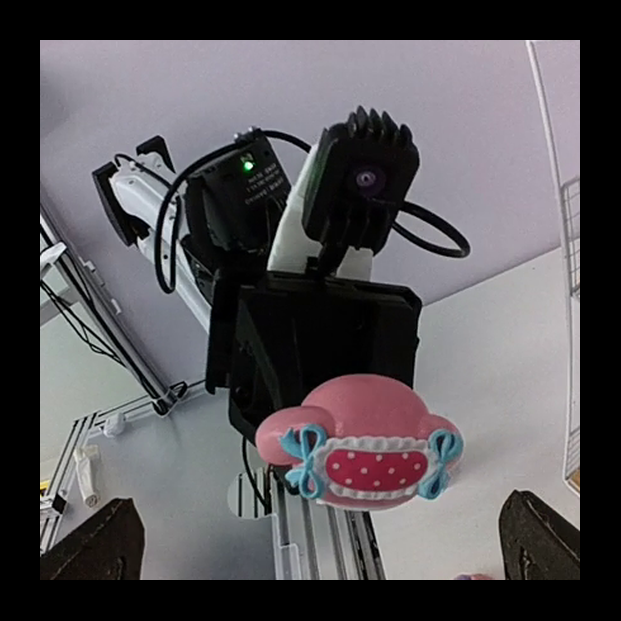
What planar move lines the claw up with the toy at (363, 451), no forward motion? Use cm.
right: 1.1 centimetres, then up: 1.2 centimetres
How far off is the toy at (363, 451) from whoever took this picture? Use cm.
approximately 10.1 centimetres
